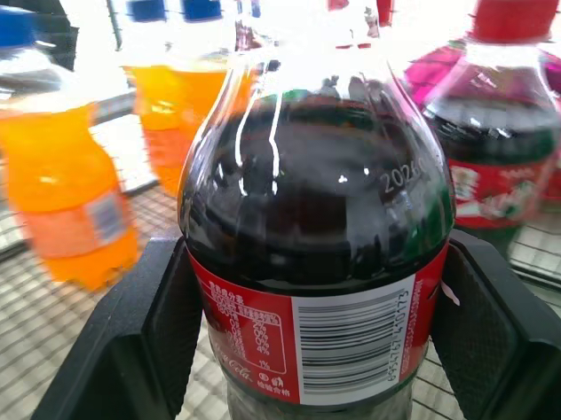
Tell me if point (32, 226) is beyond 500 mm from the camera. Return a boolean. False
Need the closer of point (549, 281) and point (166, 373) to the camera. Point (166, 373).
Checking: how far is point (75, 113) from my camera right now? 187 mm.
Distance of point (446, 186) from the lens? 69 mm.
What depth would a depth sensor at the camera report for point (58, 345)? 206 mm.
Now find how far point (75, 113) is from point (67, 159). 26 mm.
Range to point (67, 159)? 193 mm.
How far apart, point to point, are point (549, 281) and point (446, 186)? 219 mm.
